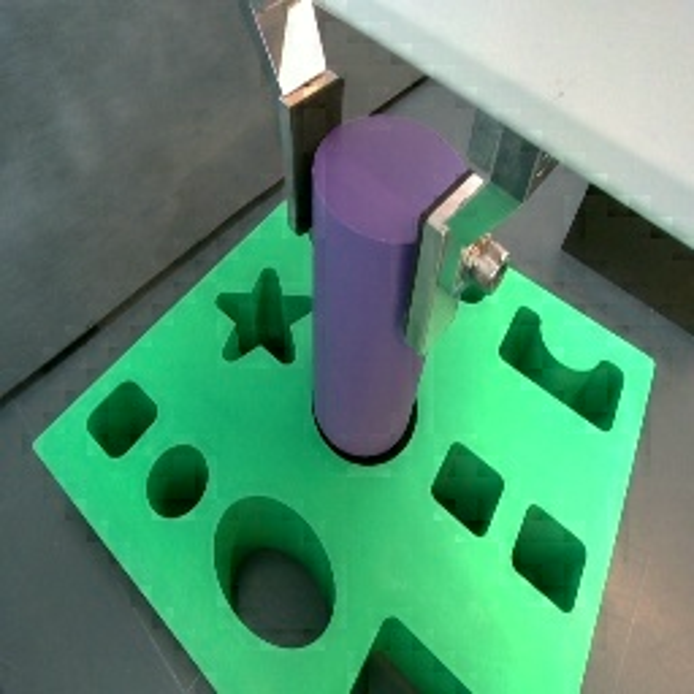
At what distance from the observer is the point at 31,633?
0.661ft

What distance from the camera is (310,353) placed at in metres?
0.226

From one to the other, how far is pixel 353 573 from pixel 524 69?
0.150 m

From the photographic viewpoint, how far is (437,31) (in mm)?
71

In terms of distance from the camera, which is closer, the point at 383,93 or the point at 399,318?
the point at 399,318

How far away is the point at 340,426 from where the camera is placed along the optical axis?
0.597ft

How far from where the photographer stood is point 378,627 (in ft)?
0.538

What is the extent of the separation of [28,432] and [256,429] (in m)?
0.154

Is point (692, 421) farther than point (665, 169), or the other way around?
point (692, 421)

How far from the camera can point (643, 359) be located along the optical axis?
0.773 feet

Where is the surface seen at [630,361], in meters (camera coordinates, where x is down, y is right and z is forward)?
(0.005, 0.162, 0.234)

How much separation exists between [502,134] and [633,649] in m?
0.221

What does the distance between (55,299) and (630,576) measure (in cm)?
36.3

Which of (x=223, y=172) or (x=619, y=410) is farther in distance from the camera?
(x=223, y=172)

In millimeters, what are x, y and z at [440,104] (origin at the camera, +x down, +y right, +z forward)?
(-202, 111, 463)

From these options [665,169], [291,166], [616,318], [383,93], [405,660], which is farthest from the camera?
[383,93]

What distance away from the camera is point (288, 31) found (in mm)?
124

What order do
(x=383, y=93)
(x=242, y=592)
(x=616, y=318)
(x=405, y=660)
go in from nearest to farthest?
(x=405, y=660), (x=242, y=592), (x=616, y=318), (x=383, y=93)

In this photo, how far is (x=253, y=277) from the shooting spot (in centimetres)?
25.1

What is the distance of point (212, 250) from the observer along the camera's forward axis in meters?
0.332

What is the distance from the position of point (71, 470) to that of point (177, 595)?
0.225ft

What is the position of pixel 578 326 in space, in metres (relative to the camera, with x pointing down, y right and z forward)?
(-0.010, 0.139, 0.245)

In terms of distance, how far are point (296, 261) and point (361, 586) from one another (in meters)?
0.147
